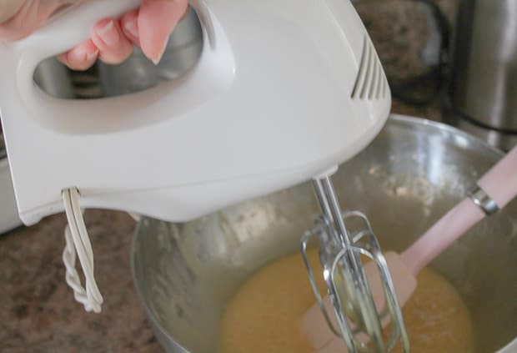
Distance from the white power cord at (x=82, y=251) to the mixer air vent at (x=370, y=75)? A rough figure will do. 0.17 m.
